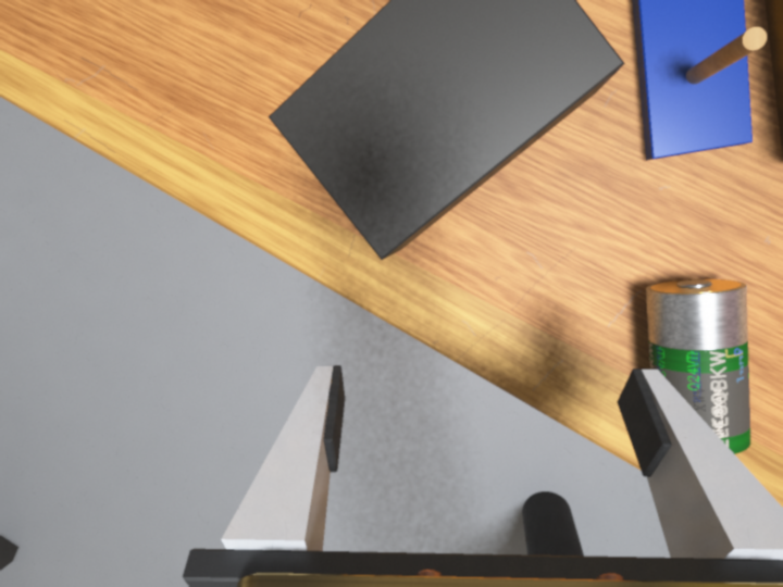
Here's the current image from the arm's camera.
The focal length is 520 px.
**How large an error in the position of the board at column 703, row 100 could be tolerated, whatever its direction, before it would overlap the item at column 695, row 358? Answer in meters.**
0.048 metres

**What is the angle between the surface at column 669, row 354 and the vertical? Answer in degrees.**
38 degrees

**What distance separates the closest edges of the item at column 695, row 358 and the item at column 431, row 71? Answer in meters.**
0.072 metres

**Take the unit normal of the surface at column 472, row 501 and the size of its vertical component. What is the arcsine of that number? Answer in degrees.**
90 degrees

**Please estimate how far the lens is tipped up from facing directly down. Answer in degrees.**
14 degrees

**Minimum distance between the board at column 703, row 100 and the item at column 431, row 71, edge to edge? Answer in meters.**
0.017 metres

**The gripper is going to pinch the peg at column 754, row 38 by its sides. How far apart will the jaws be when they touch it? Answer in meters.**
0.006 metres

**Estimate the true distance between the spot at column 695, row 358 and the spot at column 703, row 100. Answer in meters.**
0.095 metres

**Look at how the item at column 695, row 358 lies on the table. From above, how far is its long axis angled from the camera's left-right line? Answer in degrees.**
83 degrees

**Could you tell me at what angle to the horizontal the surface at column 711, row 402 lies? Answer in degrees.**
6 degrees

